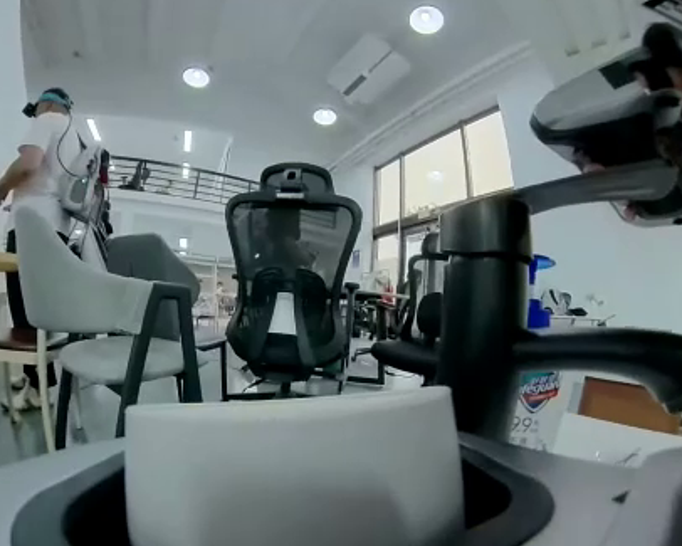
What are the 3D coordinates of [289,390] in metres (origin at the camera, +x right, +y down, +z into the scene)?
(-0.236, 0.564, 1.114)

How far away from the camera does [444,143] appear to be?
482.1cm

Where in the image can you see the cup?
(293, 523)

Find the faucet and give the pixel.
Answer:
[484, 321]

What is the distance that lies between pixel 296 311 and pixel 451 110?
202.10 inches

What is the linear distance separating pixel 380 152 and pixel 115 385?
6324 mm

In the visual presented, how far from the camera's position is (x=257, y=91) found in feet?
16.27

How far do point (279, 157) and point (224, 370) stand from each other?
20.091 ft

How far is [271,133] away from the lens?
5.89 m

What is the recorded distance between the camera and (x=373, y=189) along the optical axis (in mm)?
6255

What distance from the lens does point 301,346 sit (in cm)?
87.4

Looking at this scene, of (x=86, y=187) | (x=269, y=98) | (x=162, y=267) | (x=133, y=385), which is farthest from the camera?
(x=269, y=98)

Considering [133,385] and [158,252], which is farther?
[158,252]

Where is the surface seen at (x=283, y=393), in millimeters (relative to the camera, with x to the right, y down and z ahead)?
(-264, 572, 1088)

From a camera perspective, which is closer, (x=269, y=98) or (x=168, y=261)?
(x=168, y=261)

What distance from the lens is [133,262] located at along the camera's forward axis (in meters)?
0.70

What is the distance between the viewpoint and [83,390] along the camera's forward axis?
0.91m

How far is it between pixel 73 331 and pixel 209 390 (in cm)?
122.0

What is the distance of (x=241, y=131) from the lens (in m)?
5.55
